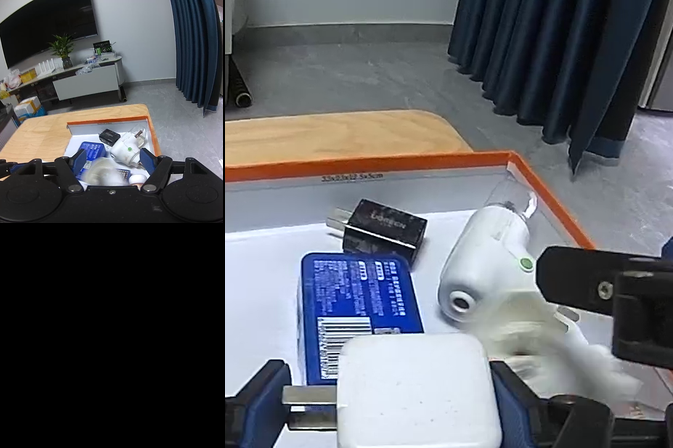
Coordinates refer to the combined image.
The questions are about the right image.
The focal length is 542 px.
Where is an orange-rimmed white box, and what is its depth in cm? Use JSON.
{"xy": [346, 173], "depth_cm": 33.6}
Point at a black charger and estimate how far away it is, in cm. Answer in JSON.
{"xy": [385, 226], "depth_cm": 33.0}
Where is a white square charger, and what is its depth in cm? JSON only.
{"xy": [415, 418], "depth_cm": 12.2}
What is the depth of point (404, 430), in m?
0.119
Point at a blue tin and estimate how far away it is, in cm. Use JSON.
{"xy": [360, 309], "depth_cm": 25.8}
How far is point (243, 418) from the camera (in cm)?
10.4
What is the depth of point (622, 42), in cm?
99.3
